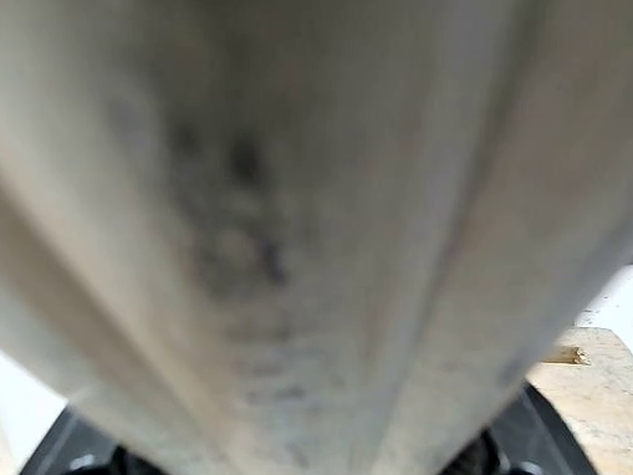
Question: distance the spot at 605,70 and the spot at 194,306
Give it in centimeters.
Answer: Approximately 4.3 cm

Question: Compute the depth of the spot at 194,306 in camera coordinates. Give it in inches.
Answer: Approximately 1.6 in

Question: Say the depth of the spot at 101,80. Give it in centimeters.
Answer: Approximately 3.1 cm

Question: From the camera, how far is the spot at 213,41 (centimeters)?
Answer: Approximately 2.9 cm

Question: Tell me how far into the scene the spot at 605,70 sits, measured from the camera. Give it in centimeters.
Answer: Approximately 3.2 cm

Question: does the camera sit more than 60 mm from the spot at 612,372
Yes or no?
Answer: Yes

